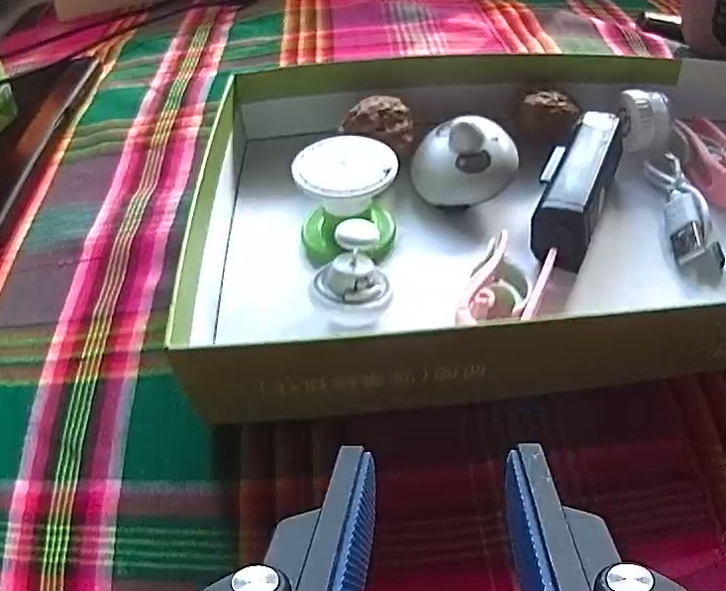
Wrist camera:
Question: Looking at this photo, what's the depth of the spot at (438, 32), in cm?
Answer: 34.0

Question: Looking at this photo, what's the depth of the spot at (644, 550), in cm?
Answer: 13.6

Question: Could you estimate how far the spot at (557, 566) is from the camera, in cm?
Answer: 7.9

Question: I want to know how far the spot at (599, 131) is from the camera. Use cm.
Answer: 21.1

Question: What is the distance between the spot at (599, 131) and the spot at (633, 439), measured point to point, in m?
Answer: 0.117

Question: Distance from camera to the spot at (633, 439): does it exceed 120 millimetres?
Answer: yes

